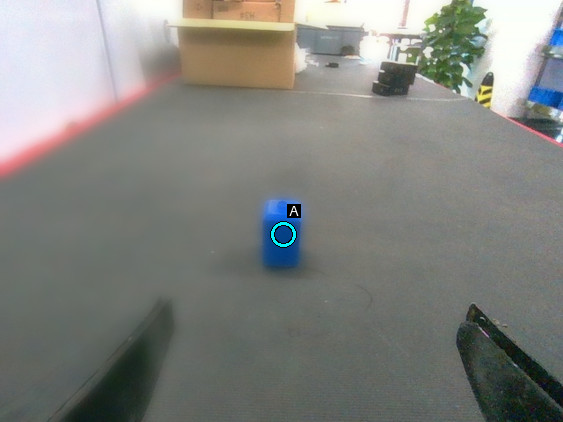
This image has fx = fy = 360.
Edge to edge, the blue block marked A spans 45 mm.
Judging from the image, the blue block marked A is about 84 mm long.
